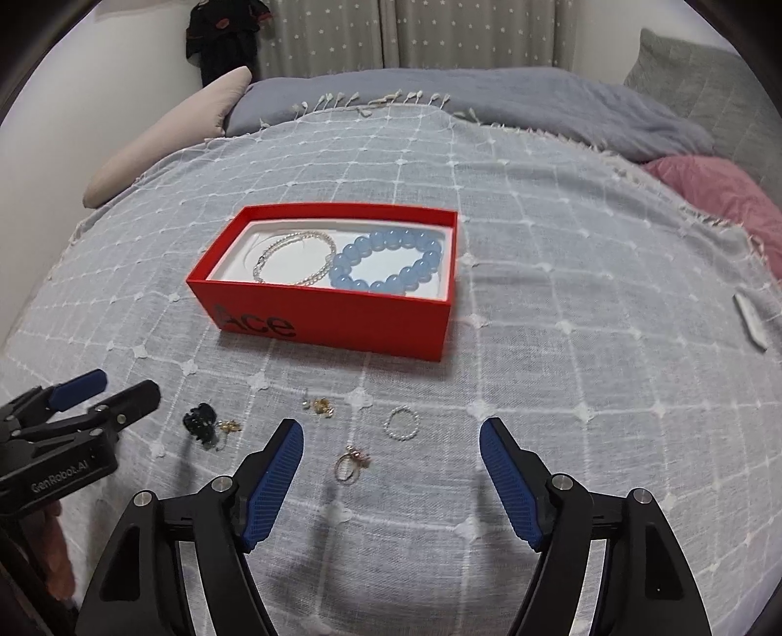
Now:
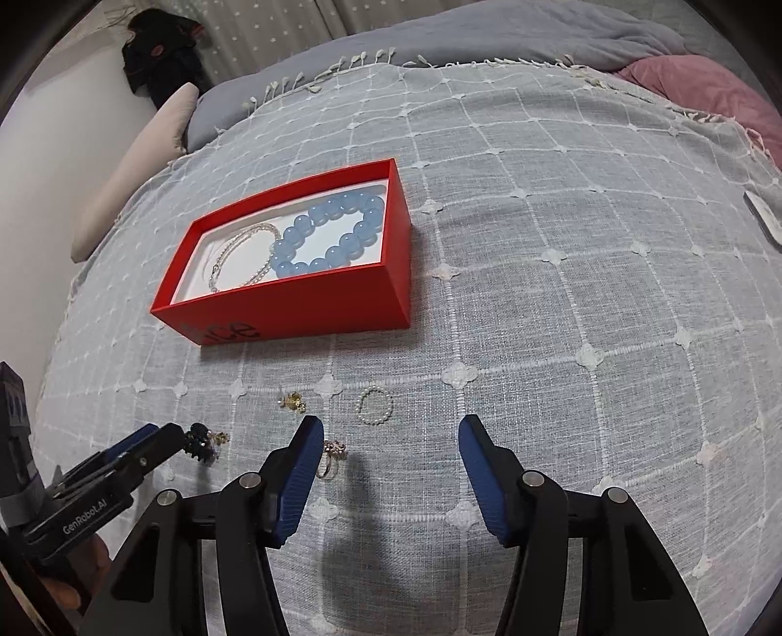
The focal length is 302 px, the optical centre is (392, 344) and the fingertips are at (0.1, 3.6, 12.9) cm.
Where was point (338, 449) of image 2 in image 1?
[363, 457]
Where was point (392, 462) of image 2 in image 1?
[412, 475]
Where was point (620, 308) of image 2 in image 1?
[612, 378]
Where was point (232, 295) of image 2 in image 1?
[282, 290]
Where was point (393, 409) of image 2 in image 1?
[420, 429]
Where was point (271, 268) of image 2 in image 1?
[327, 276]
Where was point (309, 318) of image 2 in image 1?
[354, 333]
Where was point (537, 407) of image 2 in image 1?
[539, 446]
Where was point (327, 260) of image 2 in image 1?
[387, 285]
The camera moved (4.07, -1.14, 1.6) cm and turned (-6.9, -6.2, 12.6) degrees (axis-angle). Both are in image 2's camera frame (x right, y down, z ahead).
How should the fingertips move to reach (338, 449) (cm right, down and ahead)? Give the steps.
Match in image 1: (363, 457)
Lens distortion: small
With the camera's turn undone = (363, 457) rotated by (6.9, 6.2, -12.6) degrees = (416, 417)
Shift in x = 416 - 338 = 78 px
Pixels from centre = 416 - 392 = 24 px
Depth = (focal length * move right - pixels from centre * move ahead) / shift = (302 * 4.07 - 24 * 1.6) / 78 = (1229.14 - 38.4) / 78 = 1190.74 / 78 = 15.3 cm
Right of the camera ~ -2.9 cm
Down from the camera ~ 5.6 cm
From the fingertips = (right, down, depth) - fingertips = (-2.9, 5.6, 15.3) - (0.1, 3.6, 12.9) = (-3.0, 2.0, 2.4) cm
If I closed now, would that point be between the fingertips? no
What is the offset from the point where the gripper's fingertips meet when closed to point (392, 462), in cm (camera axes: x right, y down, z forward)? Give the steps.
Match in image 1: (412, 475)
Lens distortion: small
With the camera's turn undone = (412, 475) rotated by (6.9, 6.2, -12.6) degrees = (467, 425)
Shift in x = 467 - 392 = 75 px
Pixels from centre = 467 - 392 = 75 px
Depth = (focal length * move right - pixels from centre * move ahead) / shift = (302 * 4.07 - 75 * 1.6) / 75 = (1229.14 - 120) / 75 = 1109.14 / 75 = 14.8 cm
Right of the camera ~ 0.0 cm
Down from the camera ~ 6.1 cm
From the fingertips = (right, down, depth) - fingertips = (0.0, 6.1, 14.8) - (0.1, 3.6, 12.9) = (-0.1, 2.5, 1.9) cm
If I closed now, would that point be between the fingertips? no
